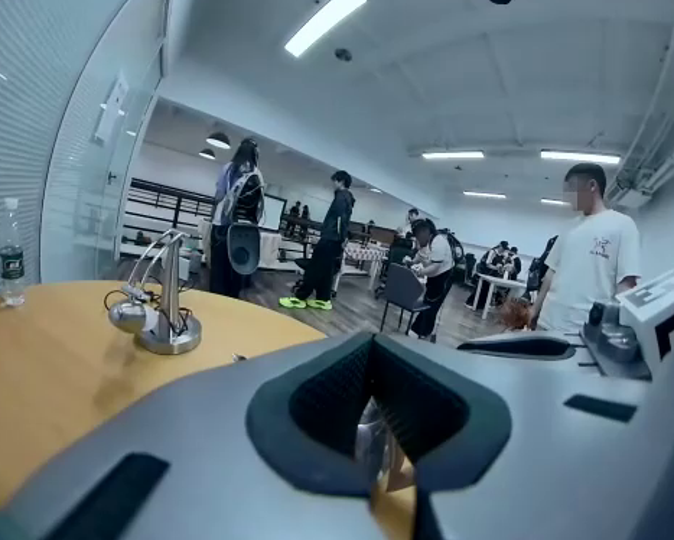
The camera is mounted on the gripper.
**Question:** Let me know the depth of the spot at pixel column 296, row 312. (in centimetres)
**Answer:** 252.8 centimetres

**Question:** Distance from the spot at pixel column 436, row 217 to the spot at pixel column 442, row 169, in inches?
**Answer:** 52.0 inches

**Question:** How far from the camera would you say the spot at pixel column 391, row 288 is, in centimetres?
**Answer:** 222.4 centimetres

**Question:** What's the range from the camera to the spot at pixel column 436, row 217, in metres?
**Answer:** 5.386 metres

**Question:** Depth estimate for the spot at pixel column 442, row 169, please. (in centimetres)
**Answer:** 490.2 centimetres

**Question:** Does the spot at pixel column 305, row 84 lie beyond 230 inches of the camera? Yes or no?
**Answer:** no

